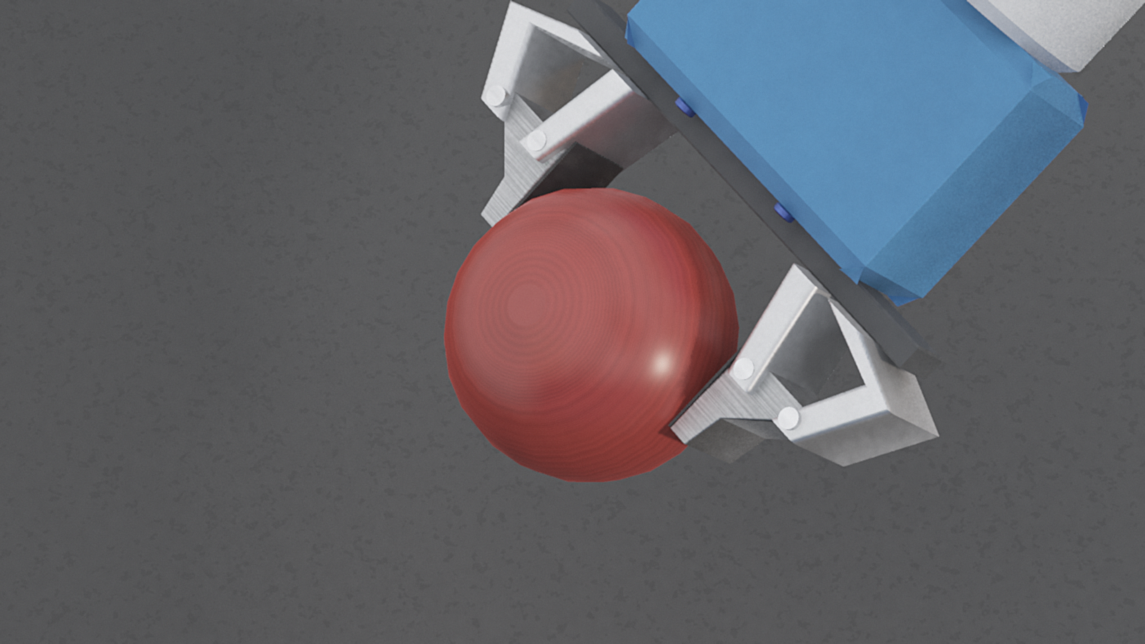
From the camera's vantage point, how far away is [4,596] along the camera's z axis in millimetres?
1001

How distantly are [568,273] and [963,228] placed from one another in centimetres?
8.1

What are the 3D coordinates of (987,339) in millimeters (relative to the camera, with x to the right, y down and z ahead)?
(99, 4, 1044)

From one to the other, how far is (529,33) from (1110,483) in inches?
7.34

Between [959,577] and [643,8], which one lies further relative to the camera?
[959,577]

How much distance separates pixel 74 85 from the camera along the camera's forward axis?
3.582 ft

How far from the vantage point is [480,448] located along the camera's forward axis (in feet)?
3.36

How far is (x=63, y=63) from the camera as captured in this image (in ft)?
3.60

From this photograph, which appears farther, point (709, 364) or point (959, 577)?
point (959, 577)

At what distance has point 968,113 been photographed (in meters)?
0.88

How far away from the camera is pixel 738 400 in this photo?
2.930 ft

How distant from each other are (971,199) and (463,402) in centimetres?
11.4

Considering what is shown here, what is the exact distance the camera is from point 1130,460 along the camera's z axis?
3.356ft

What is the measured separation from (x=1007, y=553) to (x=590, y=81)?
170mm

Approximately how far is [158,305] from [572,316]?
0.19 meters

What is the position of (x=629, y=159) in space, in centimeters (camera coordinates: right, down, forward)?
(1.2, -3.5, 94.2)

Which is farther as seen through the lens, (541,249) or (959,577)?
(959,577)

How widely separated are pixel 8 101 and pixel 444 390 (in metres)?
0.14

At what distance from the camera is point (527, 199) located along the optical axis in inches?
36.53

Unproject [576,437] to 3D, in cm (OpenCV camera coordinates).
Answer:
(0.1, 2.4, 89.7)

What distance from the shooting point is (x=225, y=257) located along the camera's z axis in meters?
1.06
